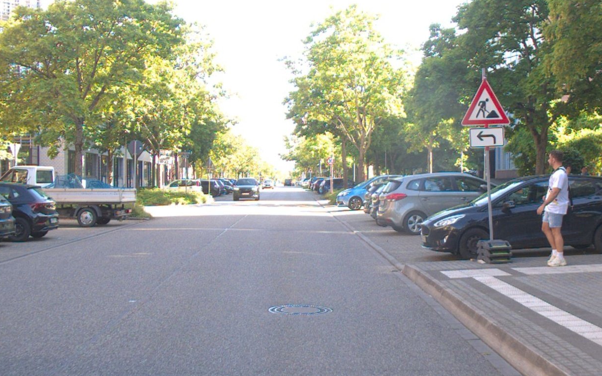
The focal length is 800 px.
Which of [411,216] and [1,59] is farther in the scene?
[1,59]

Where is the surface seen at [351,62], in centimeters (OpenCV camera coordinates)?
(320, -760, 5046)

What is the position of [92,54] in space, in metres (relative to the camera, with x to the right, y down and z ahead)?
(-9.01, -5.50, 34.43)

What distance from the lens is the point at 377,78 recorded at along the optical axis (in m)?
51.4

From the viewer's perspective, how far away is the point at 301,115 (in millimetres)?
62039

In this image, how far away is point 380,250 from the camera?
56.9 feet

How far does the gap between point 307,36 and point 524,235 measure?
37.9 m

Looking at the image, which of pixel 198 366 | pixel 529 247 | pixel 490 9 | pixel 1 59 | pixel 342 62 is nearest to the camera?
pixel 198 366

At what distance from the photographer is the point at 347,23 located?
53308 millimetres

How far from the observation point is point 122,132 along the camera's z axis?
2294 inches

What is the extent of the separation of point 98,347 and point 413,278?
646cm

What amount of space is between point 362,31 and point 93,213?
2971 centimetres

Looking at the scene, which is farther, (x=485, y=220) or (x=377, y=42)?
(x=377, y=42)

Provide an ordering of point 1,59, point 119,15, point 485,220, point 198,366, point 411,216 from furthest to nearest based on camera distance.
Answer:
point 119,15 → point 1,59 → point 411,216 → point 485,220 → point 198,366

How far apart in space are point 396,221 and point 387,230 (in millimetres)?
1475

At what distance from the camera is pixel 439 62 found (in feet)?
83.9

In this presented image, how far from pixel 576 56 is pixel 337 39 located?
3163 cm

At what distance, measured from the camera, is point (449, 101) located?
2646cm

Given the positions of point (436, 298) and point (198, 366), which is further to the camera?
point (436, 298)

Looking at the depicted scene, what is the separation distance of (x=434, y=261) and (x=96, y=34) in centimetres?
2113

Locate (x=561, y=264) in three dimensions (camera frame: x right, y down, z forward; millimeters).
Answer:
(3975, 1112, 12095)

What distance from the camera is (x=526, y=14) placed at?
86.8 feet

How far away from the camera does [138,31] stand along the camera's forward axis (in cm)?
3133
